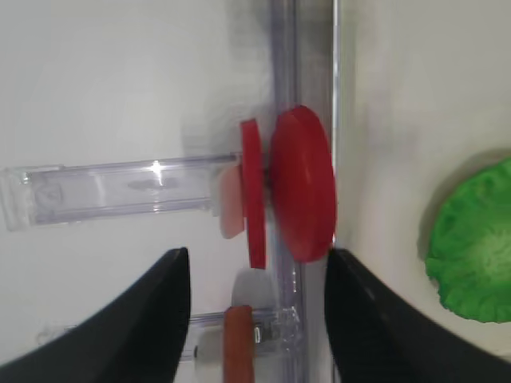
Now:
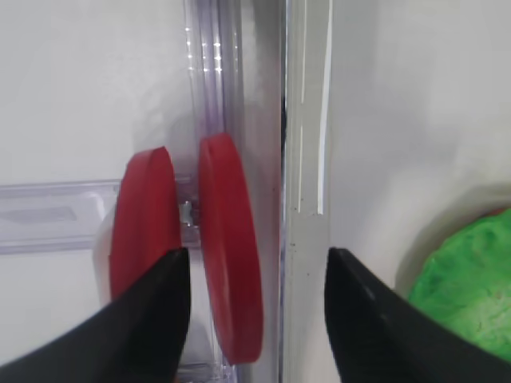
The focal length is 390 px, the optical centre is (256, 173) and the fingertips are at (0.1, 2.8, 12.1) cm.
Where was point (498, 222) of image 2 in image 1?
[495, 171]
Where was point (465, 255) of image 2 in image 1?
[471, 199]
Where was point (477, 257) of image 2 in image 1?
[481, 200]
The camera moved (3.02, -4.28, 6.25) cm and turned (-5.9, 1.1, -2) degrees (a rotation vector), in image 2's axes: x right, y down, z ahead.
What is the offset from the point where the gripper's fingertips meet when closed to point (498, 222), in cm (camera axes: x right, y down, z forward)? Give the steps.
Same point in image 1: (495, 171)
Lens distortion: small
Without the rotation = (495, 171) rotated by (5.9, -1.1, 2) degrees = (487, 139)
Parallax in y = 139 - 222 = -83 px
Pixels from centre = 139 - 173 = -34 px
Depth = (focal length · move down - pixels from centre · move ahead) / parallax = (390 · (-4.28) - (-34) · 6.25) / (-83) = (-1669.2 - (-212.5)) / (-83) = -1456.7 / (-83) = 17.6 cm
Right of the camera = (x - centre x) · depth / focal length = (498 - 256) · 17.6 / 390 = 10.9 cm
Down from the camera = (y - centre y) · depth / focal length = (222 - 173) · 17.6 / 390 = 2.2 cm
Offset = (right, down, depth) - fingertips = (10.9, 2.2, 17.6) - (0.1, 2.8, 12.1) = (10.8, -0.6, 5.5) cm
Would the fingertips close on that exact spot? no
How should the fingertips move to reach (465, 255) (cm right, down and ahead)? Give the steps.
Same point in image 1: (471, 199)
Lens distortion: small
Without the rotation = (471, 199) rotated by (5.9, -1.1, 2) degrees = (460, 166)
Parallax in y = 166 - 255 = -89 px
Pixels from centre = 166 - 173 = -7 px
Depth = (focal length · move down - pixels from centre · move ahead) / parallax = (390 · (-4.28) - (-7) · 6.25) / (-89) = (-1669.2 - (-43.75)) / (-89) = -1625.45 / (-89) = 18.3 cm
Right of the camera = (x - centre x) · depth / focal length = (465 - 256) · 18.3 / 390 = 9.8 cm
Down from the camera = (y - centre y) · depth / focal length = (255 - 173) · 18.3 / 390 = 3.8 cm
Offset = (right, down, depth) - fingertips = (9.8, 3.8, 18.3) - (0.1, 2.8, 12.1) = (9.7, 1.0, 6.2) cm
Would the fingertips close on that exact spot? no
